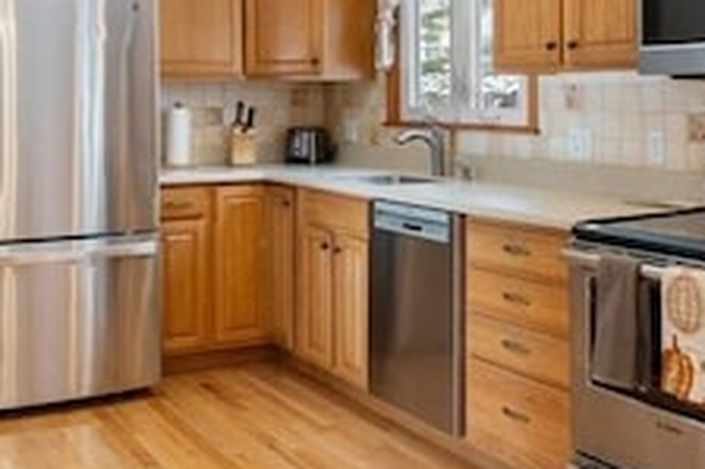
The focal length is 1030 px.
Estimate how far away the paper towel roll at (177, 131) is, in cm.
506.6
